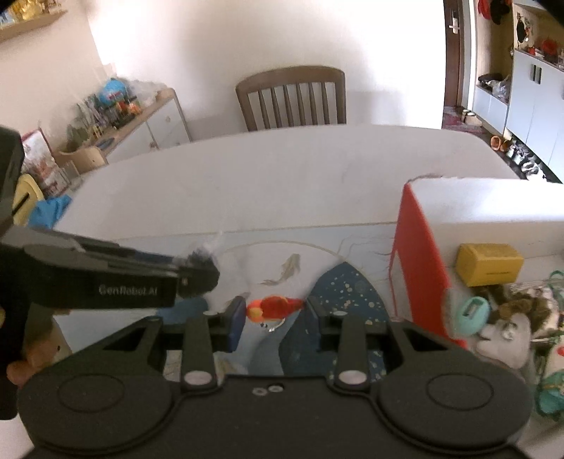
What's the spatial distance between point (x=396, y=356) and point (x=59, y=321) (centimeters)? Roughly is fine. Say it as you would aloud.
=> Forty-two centimetres
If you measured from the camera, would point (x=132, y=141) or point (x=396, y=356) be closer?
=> Point (x=396, y=356)
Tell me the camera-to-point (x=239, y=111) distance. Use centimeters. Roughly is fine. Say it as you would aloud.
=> One hundred thirteen centimetres
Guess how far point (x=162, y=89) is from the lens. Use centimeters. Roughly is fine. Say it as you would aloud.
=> One hundred two centimetres
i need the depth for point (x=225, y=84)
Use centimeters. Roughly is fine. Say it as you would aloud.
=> One hundred three centimetres
